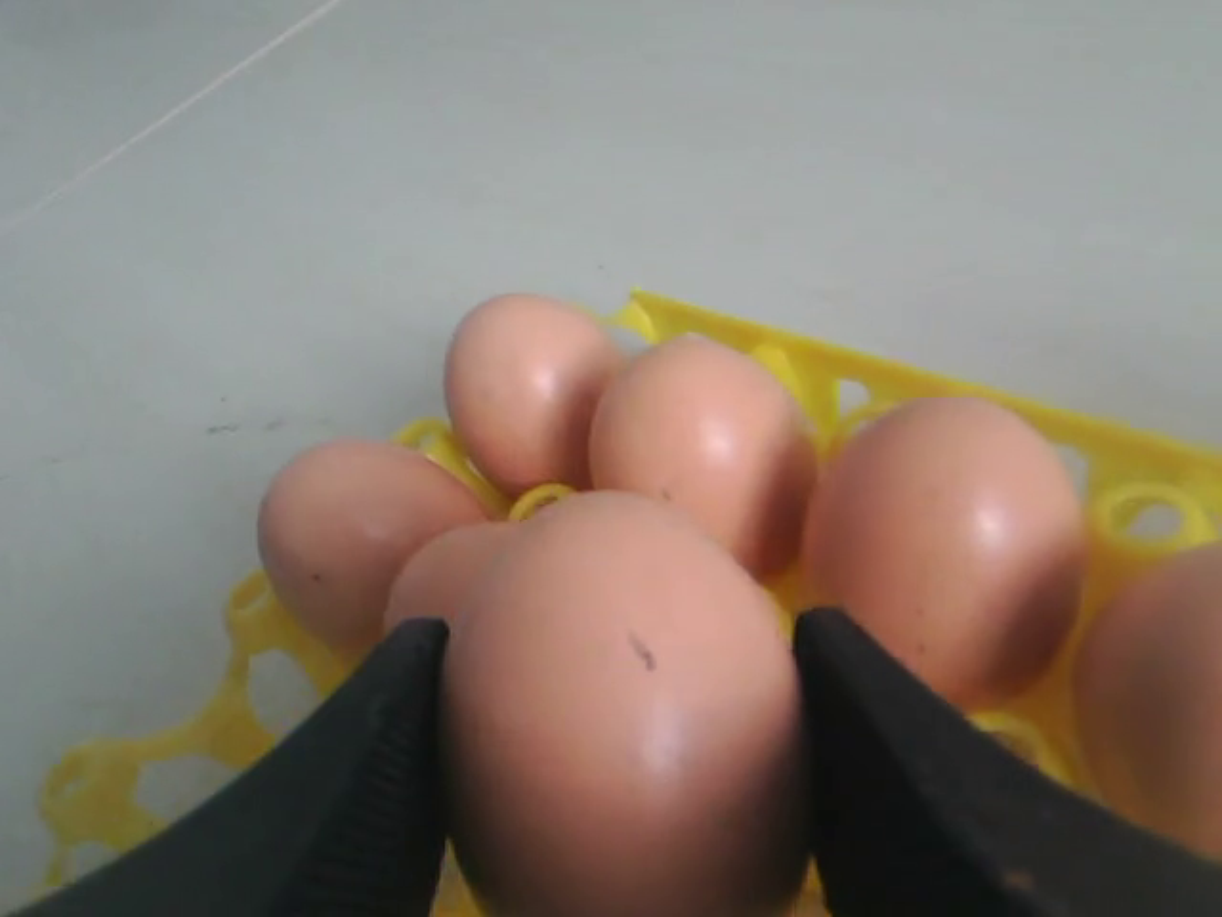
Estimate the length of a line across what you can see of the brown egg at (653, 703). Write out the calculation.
Real span ≈ 3.8 cm
Endpoints: (443, 703), (799, 703)
Span in the image = 799 - 443 = 356 px
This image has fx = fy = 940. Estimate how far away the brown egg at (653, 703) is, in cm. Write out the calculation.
Depth = focal length × real span / span in the image = 940 × 3.8 / 356 = 10.0 cm
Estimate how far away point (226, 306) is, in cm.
41.7
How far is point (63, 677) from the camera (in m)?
0.288
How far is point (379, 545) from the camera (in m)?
0.175
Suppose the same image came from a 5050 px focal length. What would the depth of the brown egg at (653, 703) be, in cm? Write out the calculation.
Depth = focal length × real span / span in the image = 5050 × 3.8 / 356 = 53.9 cm
